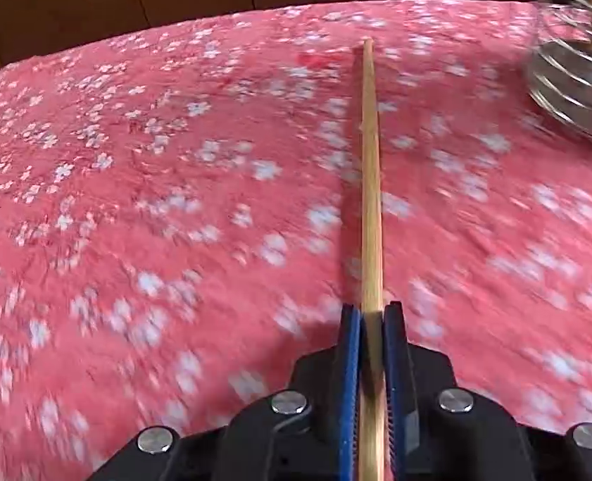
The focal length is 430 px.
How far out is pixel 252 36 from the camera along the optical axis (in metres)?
0.24

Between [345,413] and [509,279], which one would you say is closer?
[345,413]

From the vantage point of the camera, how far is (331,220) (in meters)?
0.15

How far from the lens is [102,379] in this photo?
0.13 meters

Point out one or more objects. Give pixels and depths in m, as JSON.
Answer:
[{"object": "chopstick", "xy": [371, 174], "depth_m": 0.156}]

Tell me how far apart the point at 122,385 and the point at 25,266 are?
8.2cm

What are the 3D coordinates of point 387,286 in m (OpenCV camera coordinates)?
(0.029, 0.015, 0.135)

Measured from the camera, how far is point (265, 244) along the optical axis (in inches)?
6.03

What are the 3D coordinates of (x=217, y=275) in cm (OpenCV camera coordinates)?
(-2.7, 1.2, 14.9)

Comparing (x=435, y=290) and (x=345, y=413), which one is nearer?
(x=345, y=413)

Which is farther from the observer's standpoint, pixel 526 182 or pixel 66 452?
pixel 526 182

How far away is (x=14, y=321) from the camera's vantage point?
15.2 cm

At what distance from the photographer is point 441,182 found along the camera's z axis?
155 mm

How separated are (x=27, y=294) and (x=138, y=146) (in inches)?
3.46

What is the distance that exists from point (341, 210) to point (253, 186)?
3.8cm

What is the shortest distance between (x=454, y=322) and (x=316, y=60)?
0.508 feet

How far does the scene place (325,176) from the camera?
0.546 feet

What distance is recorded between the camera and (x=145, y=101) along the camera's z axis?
0.22 meters
